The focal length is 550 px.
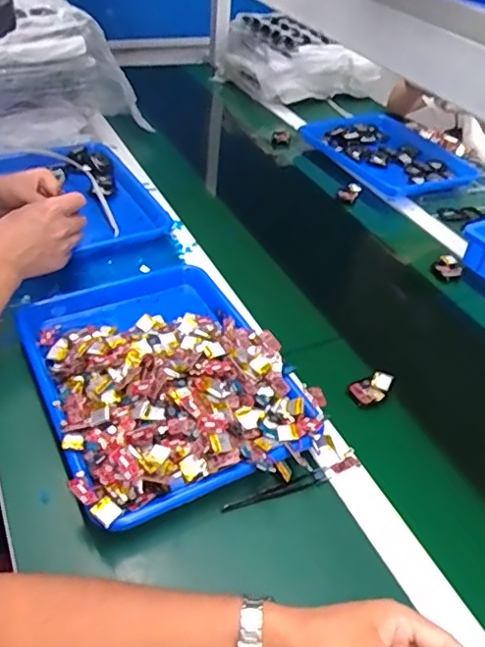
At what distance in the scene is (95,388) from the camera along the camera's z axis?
1.859 feet

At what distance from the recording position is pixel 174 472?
510 mm

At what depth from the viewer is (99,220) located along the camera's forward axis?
87.7cm

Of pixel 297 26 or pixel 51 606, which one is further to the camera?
pixel 297 26

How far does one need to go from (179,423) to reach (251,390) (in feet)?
0.298

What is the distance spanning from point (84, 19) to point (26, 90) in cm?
14.9

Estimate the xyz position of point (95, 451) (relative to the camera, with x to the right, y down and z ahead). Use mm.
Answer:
(-137, 119, 517)

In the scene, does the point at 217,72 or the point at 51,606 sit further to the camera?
the point at 217,72

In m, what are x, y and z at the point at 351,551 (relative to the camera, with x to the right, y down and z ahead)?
(0.110, 0.229, 0.551)

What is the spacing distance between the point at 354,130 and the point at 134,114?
17.69 inches

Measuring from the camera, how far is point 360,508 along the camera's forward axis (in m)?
0.548

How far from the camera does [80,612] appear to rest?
383mm

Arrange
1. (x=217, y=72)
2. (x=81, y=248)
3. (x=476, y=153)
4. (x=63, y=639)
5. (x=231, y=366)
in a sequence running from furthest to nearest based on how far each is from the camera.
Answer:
(x=217, y=72) → (x=476, y=153) → (x=81, y=248) → (x=231, y=366) → (x=63, y=639)

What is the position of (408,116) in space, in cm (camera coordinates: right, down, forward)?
(38.8, -48.2, 128.4)

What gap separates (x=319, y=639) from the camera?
37.7 cm

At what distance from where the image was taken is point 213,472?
51.2 cm

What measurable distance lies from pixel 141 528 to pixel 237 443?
0.117m

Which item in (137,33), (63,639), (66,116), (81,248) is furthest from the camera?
(137,33)

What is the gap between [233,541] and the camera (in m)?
0.533

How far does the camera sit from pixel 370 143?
1126mm

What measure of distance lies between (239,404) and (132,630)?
0.237 m

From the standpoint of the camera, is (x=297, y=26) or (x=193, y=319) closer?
(x=193, y=319)

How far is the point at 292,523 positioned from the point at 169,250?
1.489ft
